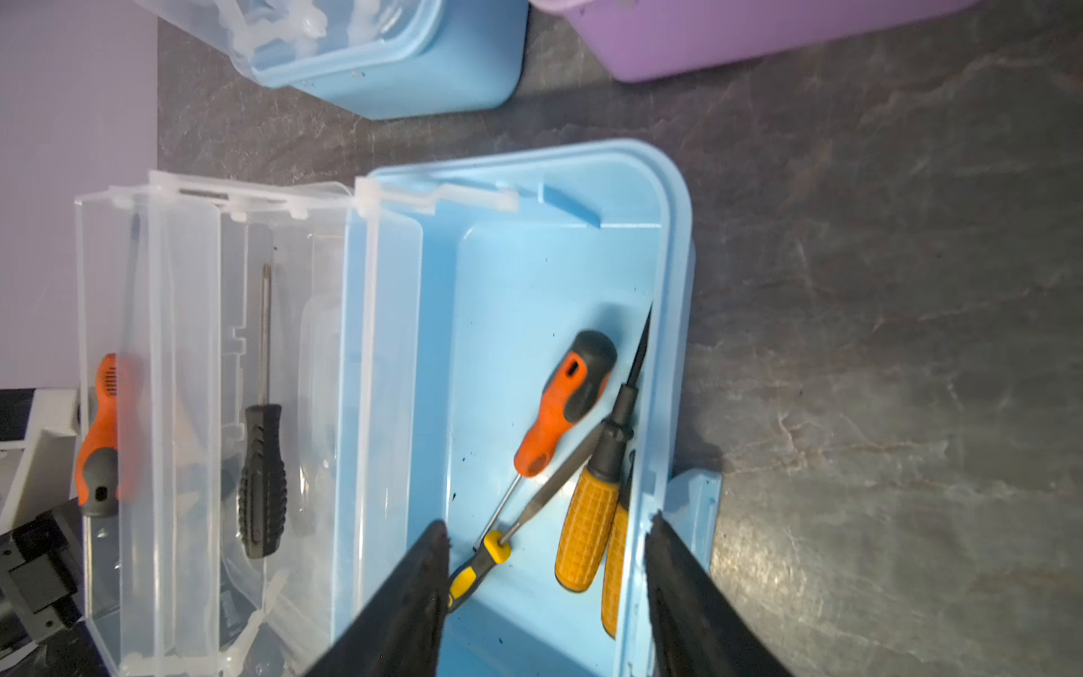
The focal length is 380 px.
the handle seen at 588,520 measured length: 6 cm
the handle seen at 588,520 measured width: 2 cm
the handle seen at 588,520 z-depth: 18 cm
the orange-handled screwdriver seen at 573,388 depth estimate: 18 cm
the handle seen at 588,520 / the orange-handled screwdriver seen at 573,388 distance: 6 cm
